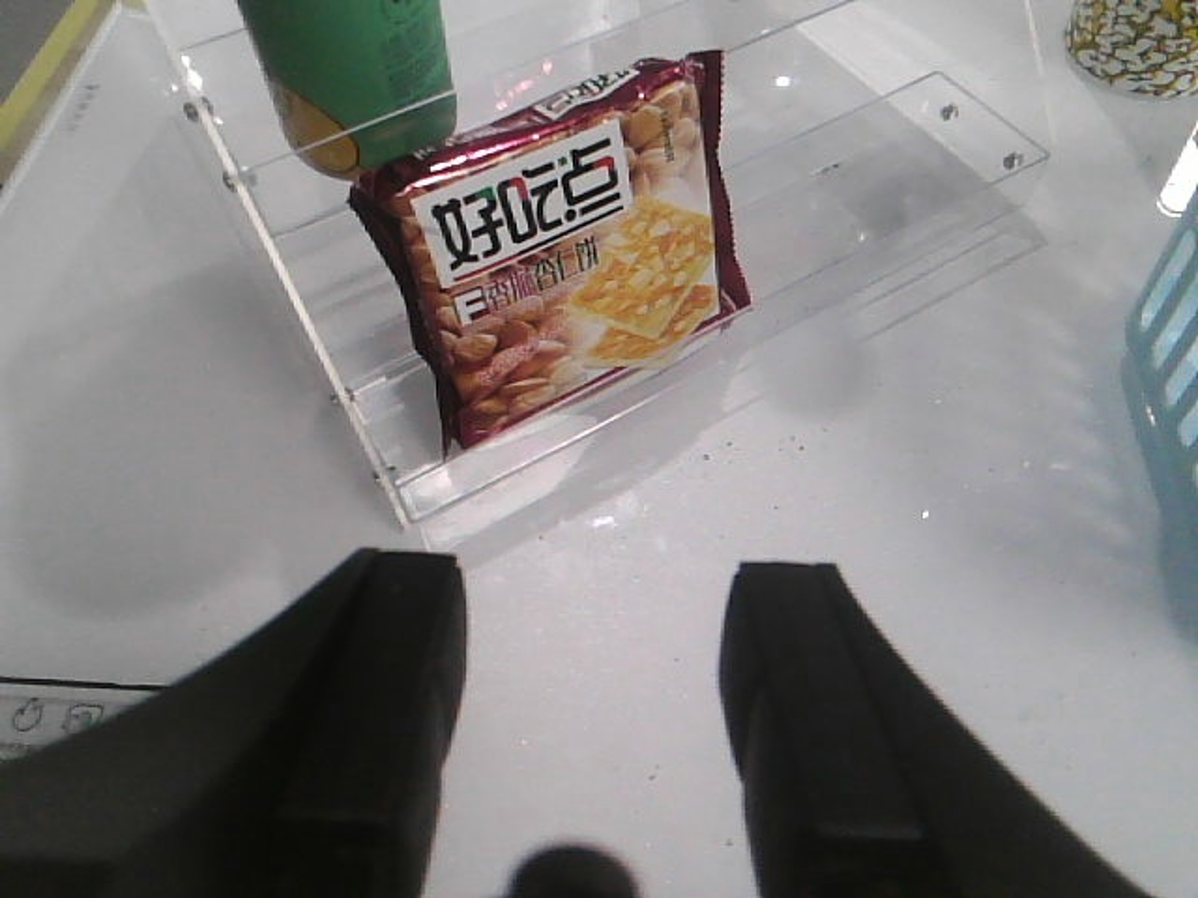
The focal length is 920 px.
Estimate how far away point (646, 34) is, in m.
0.56
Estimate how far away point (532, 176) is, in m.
0.32
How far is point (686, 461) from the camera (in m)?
0.39
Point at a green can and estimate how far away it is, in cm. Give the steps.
Position in the image: (347, 64)
Opposite edges: (273, 92), (448, 65)
Apparent span = sqrt((448 - 273)^2 + (92 - 65)^2) = 177 px
True span ≈ 6.0 cm
Depth = focal length * true span / apparent span = 920 * 6.0 / 177 = 31.2 cm
